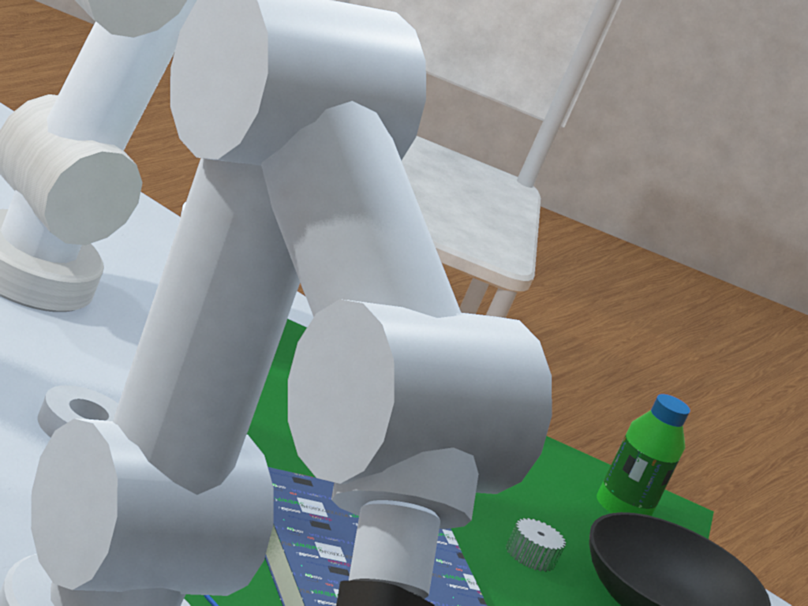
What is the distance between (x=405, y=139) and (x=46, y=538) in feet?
1.162

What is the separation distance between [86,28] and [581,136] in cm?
101.5

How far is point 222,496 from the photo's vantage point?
1.882 meters

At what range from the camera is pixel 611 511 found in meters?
2.466

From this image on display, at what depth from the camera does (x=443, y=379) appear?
1.714m

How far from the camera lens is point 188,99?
1810 millimetres

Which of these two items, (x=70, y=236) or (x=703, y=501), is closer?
(x=70, y=236)

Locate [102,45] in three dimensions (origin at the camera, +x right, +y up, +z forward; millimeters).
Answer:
(-240, 205, 2330)

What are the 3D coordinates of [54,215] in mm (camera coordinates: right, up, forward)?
(-279, 70, 2345)

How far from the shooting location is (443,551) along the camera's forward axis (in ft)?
7.311

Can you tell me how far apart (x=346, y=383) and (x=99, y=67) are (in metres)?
0.678

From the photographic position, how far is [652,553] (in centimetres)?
238.8

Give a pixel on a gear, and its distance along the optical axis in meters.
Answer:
(535, 544), 2.308 meters

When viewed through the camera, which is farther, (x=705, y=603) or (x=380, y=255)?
(x=705, y=603)

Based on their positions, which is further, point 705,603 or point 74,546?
point 705,603

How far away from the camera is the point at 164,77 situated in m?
5.771

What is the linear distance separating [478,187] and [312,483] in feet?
7.554

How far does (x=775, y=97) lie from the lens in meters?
5.840
